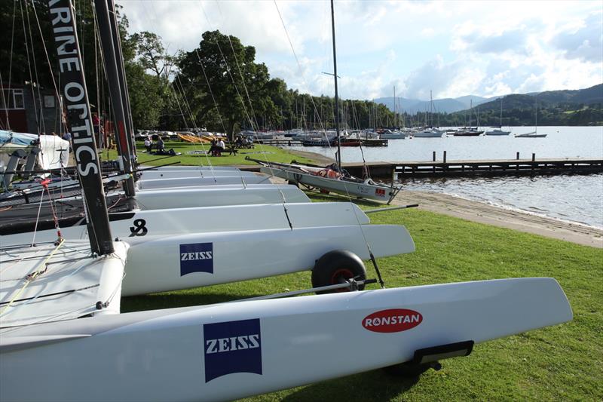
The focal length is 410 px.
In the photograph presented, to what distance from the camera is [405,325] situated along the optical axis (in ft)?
9.73

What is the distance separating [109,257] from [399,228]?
3275 millimetres

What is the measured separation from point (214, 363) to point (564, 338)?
128 inches

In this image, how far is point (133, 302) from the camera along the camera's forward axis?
4.55m

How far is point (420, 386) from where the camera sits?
3.13 metres

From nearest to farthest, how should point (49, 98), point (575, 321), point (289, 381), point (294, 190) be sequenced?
point (289, 381), point (575, 321), point (294, 190), point (49, 98)

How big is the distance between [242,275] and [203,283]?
1.38 feet

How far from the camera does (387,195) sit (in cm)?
1330

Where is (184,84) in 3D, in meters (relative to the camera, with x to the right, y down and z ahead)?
(-11.50, -11.47, 40.22)

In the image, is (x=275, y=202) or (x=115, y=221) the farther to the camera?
(x=275, y=202)

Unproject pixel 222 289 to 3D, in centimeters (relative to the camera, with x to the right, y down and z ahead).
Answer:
(-96, 108, 500)

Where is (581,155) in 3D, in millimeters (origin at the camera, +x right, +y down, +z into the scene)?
(31690, -5118, 46375)

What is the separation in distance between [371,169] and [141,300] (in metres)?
20.1

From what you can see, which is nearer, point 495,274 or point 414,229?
point 495,274

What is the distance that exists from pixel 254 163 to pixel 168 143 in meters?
19.1

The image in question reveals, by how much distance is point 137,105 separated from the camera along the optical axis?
3000cm

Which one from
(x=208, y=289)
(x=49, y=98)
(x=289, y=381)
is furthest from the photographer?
(x=49, y=98)

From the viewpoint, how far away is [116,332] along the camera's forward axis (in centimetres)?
246

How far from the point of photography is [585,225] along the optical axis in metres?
13.1

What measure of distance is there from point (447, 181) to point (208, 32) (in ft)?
83.4

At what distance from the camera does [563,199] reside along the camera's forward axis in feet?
60.8

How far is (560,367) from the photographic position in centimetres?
335

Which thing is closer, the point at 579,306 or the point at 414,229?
the point at 579,306
